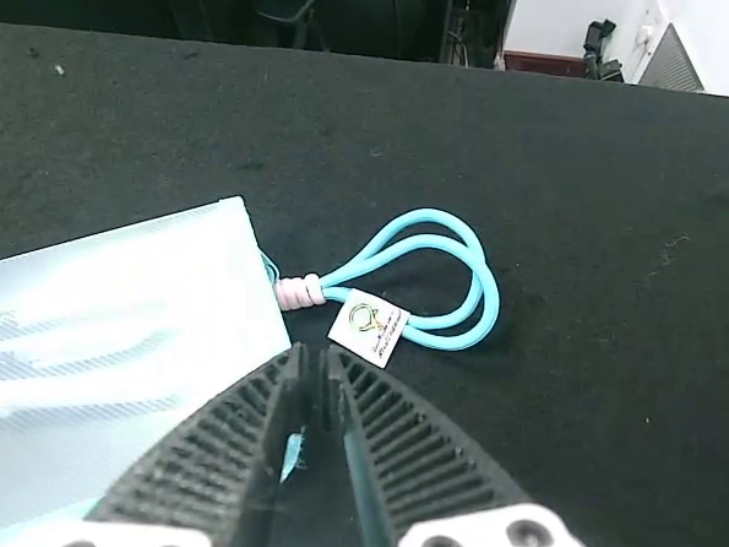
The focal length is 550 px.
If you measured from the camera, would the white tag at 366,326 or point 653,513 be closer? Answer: Point 653,513 is closer.
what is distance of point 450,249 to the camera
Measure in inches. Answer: Approximately 9.6 inches.
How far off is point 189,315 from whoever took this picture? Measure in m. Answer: Looks like 0.241 meters.
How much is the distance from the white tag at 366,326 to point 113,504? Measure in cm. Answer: Estimated: 16.2 centimeters.
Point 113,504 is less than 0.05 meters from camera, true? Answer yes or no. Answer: No.
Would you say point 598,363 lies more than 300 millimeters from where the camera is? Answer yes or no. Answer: No.
